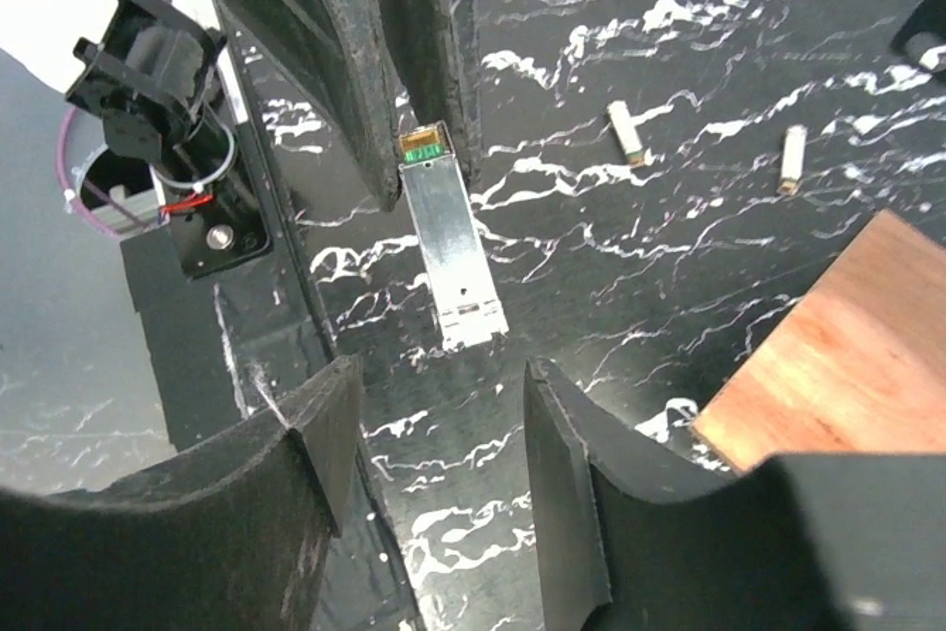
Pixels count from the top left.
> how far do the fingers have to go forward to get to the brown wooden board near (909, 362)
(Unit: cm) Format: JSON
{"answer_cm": 13.8}
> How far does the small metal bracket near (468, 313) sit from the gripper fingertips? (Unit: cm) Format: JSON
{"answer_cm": 2.4}
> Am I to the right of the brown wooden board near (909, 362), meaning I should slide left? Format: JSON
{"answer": false}
